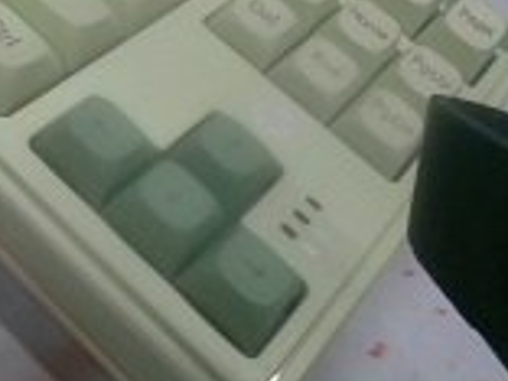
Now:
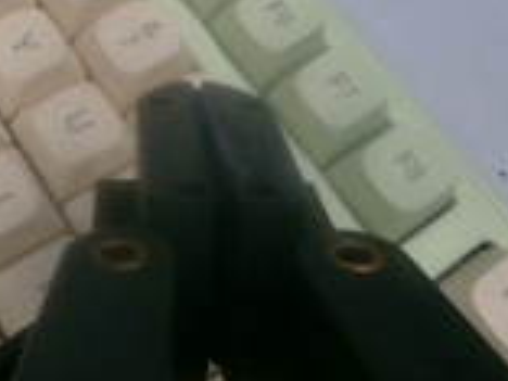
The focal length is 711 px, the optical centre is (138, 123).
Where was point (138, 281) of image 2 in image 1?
on the gripper
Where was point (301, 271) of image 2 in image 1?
on the gripper
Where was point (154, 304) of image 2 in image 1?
on the gripper
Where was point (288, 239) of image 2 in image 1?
on the gripper
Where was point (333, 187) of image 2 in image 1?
out of view
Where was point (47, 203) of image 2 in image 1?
out of view
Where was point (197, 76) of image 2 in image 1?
out of view
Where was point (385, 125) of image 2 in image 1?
out of view
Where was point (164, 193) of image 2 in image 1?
on the gripper
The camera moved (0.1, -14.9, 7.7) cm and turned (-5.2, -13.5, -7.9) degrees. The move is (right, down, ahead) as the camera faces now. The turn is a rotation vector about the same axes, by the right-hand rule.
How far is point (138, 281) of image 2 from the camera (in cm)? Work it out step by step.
Match in image 1: it moves with the camera, so can't triangulate
Depth: about 6.8 cm
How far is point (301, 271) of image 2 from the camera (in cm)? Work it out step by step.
Match in image 1: it moves with the camera, so can't triangulate
Depth: about 7.2 cm
